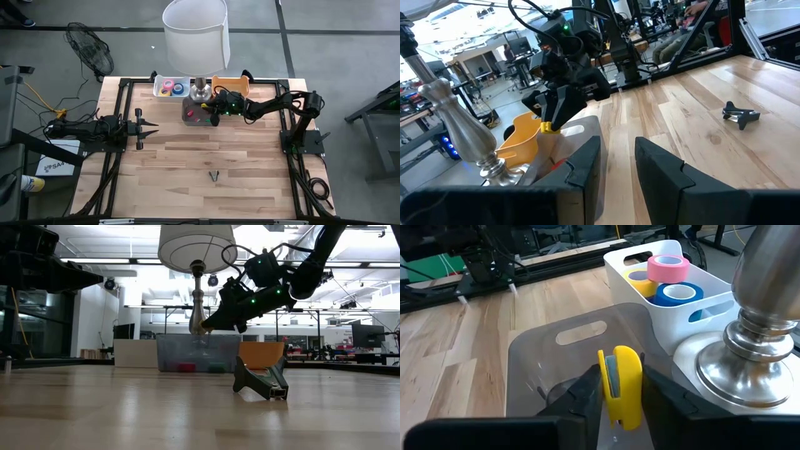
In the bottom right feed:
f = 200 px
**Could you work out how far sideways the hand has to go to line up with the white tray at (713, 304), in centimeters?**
right: 10.5 centimeters

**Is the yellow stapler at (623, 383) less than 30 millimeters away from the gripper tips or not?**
yes

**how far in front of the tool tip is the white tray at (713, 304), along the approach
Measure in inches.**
4.6 inches

